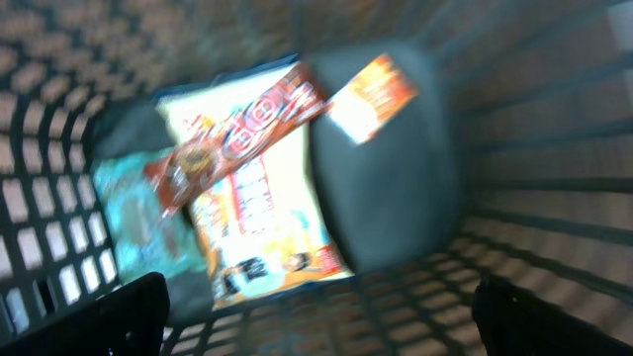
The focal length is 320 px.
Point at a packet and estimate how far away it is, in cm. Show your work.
Location: (238, 137)
Endpoints: (156, 191), (313, 85)
Size in pixels = √((313 − 156)² + (191 − 85)²) = 189 px
Physical size ≈ 17.2 cm
Depth = focal length × physical size ÷ size in pixels = 320 × 17.2 ÷ 189 = 29.1 cm
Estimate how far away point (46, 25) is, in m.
0.187
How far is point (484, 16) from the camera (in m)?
0.258
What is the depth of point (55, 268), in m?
0.238
